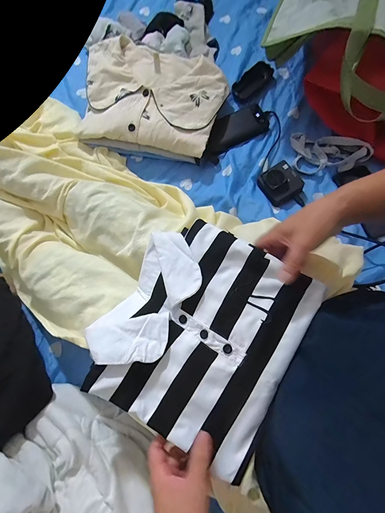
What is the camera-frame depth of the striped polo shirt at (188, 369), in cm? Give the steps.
Edges: (257, 247), (156, 433)
Physical size parallel to the image plane: about 29.8 cm
Apparent size = sqrt((257 - 156)^2 + (433 - 247)^2) = 212 px
Focal length: about 250 px
Depth = focal length * physical size / apparent size = 250 * 29.8 / 212 = 35.1 cm
